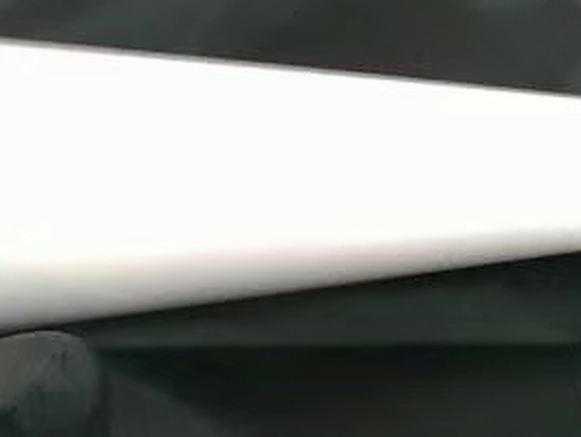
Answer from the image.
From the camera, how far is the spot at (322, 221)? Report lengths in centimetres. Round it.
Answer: 14 centimetres.
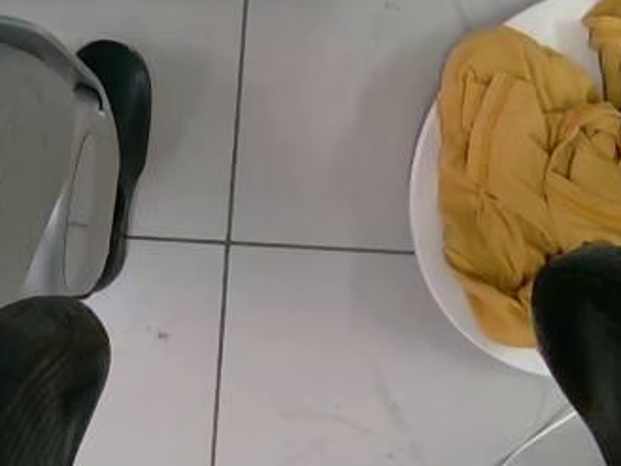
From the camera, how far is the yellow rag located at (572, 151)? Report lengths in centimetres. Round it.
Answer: 53 centimetres.
